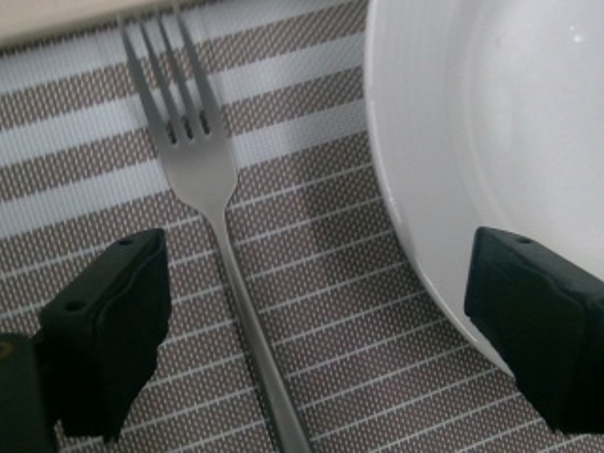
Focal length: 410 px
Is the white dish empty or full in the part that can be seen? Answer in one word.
Empty
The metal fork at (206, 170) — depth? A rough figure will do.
The depth is 14 centimeters.
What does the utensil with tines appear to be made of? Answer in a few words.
Silvery metal, likely stainless steel
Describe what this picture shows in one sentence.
A fork lies on a striped brown and white woven mat beside a white dish, with two dark gripper fingers reaching in from the lower edges.
